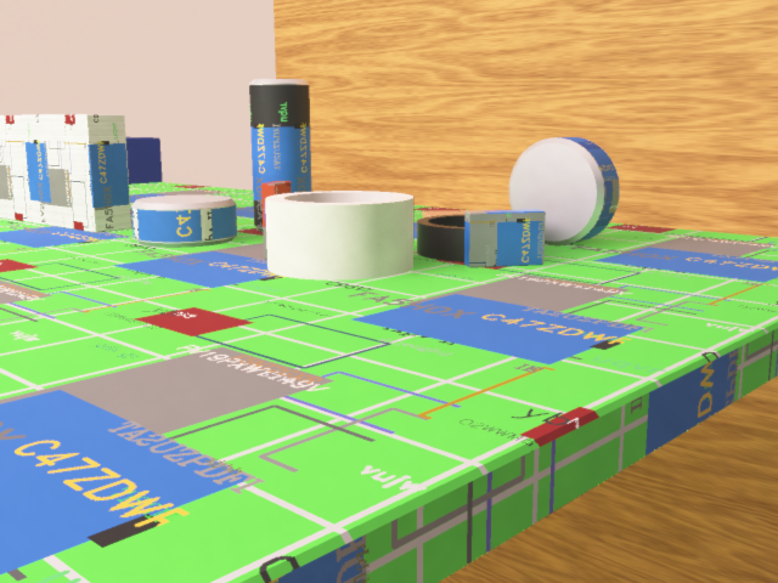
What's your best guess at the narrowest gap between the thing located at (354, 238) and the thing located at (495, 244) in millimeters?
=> 36 mm
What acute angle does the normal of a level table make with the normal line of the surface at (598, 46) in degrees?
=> 90 degrees
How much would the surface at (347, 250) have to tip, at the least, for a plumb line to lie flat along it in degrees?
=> 0 degrees
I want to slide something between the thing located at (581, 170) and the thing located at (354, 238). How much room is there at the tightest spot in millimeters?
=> 124 mm
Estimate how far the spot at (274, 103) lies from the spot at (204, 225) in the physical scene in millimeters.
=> 131 mm
